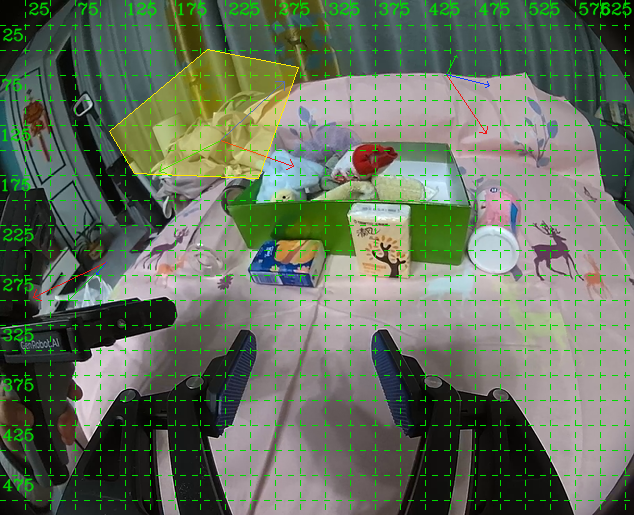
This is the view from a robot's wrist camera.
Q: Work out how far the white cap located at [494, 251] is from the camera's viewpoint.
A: around 7.4 in
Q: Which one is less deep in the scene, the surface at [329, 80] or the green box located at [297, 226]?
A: the green box located at [297, 226]
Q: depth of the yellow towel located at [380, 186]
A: around 9.3 in
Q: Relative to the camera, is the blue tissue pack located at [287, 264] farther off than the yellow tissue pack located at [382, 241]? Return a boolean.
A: true
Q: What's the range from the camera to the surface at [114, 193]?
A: around 66.5 in
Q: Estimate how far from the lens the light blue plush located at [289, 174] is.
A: around 10.9 in
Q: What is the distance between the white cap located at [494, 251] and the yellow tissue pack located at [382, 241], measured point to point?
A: around 4.5 in
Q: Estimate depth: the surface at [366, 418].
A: around 5.6 in
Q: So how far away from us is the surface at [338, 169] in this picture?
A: around 9.9 in
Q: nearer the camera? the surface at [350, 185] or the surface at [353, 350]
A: the surface at [353, 350]
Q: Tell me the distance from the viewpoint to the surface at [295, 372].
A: around 7.1 in
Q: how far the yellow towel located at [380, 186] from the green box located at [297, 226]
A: around 3.9 in
